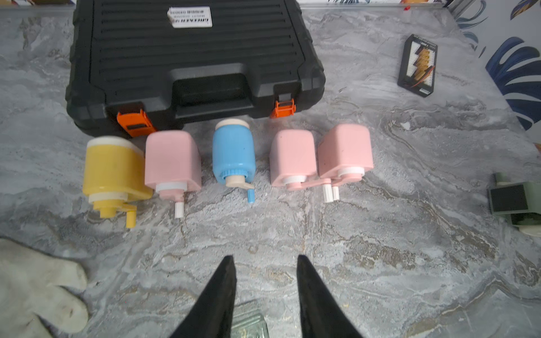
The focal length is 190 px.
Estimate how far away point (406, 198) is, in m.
0.33
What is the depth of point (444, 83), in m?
0.43
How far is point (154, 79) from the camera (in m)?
0.26
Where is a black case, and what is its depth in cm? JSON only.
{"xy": [193, 58], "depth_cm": 27.4}
